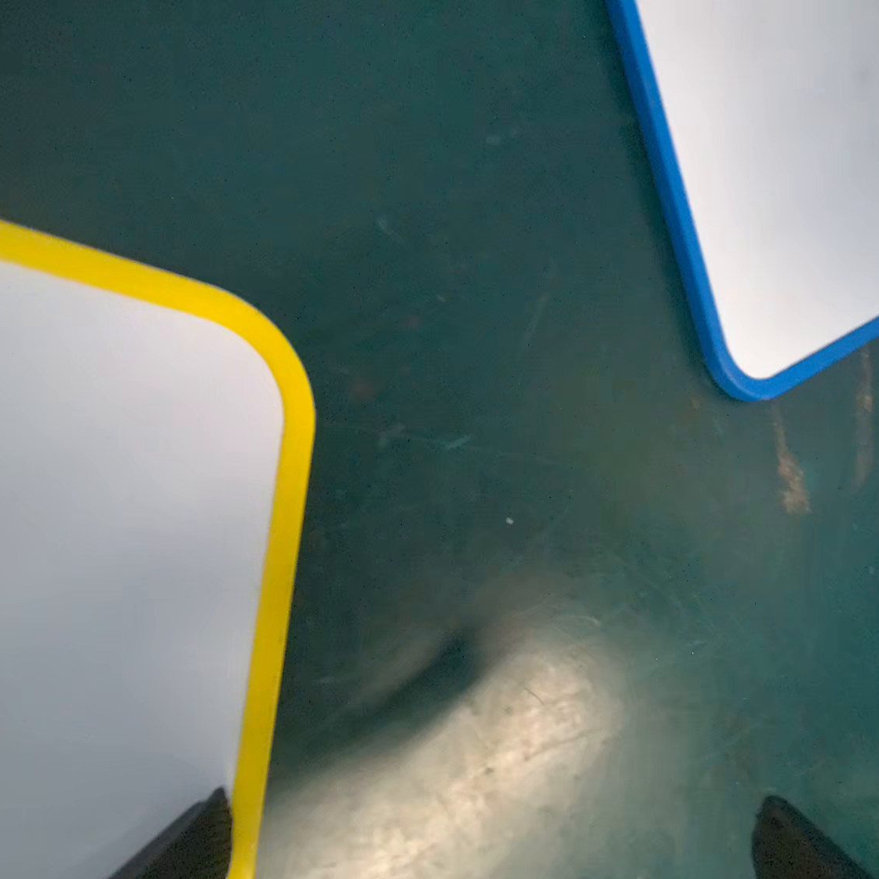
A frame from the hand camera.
pre-approach gripper alignment for the yellow-rimmed whiteboard seen at (31, 420)	8 cm left; 6 cm up.
the blue-edged whiteboard seen at (831, 119) alignment move from the gripper's centerline	11 cm right; 11 cm up.
remaining end effector advance to the yellow-rimmed whiteboard seen at (31, 420)	2 cm.
